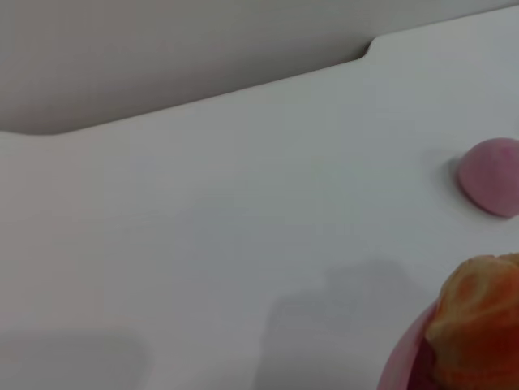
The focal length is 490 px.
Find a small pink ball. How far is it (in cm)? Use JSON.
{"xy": [489, 166], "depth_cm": 38.0}
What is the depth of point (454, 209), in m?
0.38
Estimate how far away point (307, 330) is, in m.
0.28
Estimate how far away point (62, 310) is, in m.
0.25
